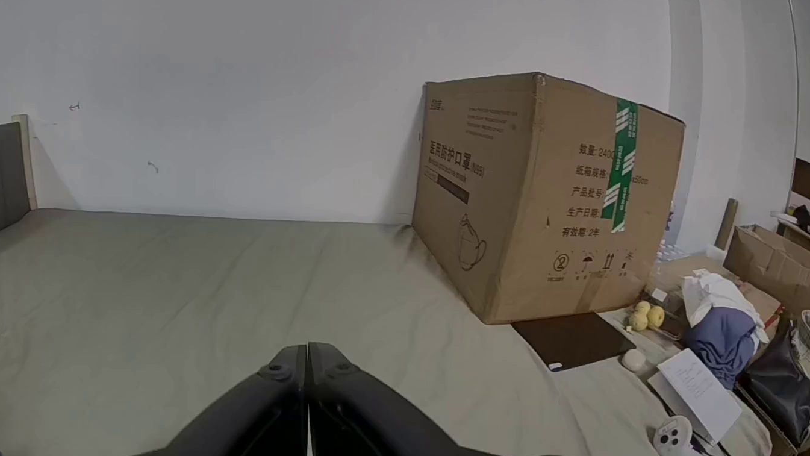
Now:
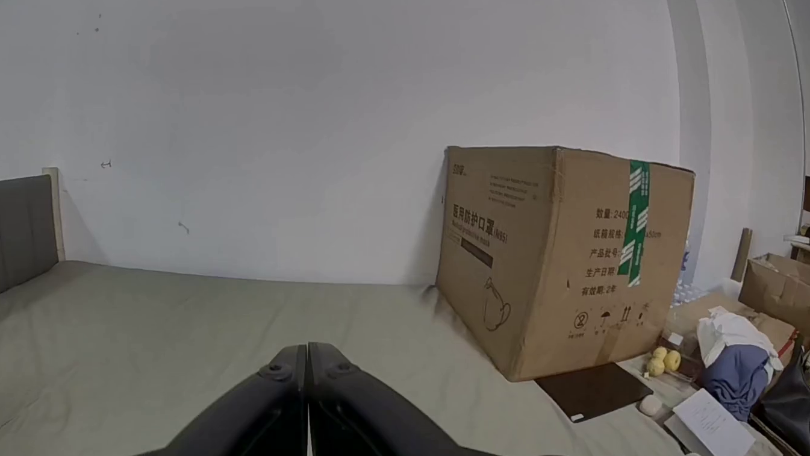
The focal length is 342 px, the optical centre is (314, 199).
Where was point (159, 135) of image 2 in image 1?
[127, 72]
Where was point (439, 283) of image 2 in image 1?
[415, 222]
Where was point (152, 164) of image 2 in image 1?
[120, 102]
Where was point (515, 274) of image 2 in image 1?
[491, 209]
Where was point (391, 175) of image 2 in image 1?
[365, 110]
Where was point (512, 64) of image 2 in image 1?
[496, 2]
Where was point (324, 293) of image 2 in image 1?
[296, 230]
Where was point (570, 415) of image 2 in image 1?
[548, 364]
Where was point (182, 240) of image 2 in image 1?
[151, 179]
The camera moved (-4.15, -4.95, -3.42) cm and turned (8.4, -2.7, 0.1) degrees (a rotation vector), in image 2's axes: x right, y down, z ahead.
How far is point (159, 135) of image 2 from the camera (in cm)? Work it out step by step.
Same point in image 1: (127, 72)
Lens distortion: too large to triangulate
Depth ≈ 113.3 cm
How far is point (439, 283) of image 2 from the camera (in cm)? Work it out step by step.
Same point in image 1: (415, 222)
Lens distortion: too large to triangulate
Depth ≈ 114.0 cm
